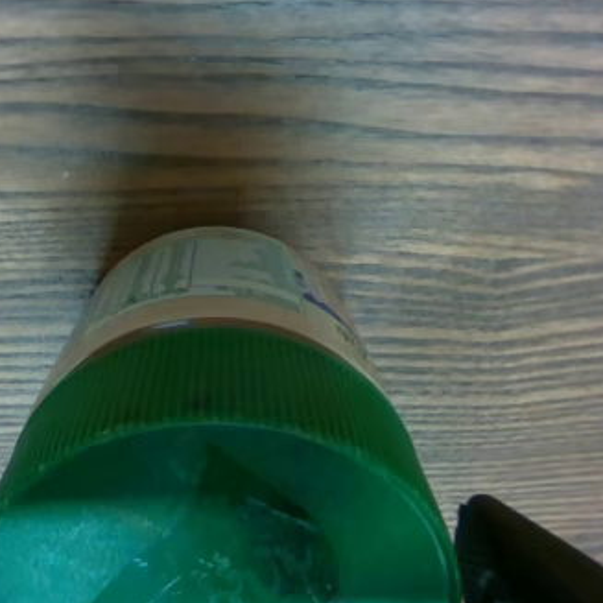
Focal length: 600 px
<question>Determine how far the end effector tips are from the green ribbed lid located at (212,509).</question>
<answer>about 2.9 cm</answer>
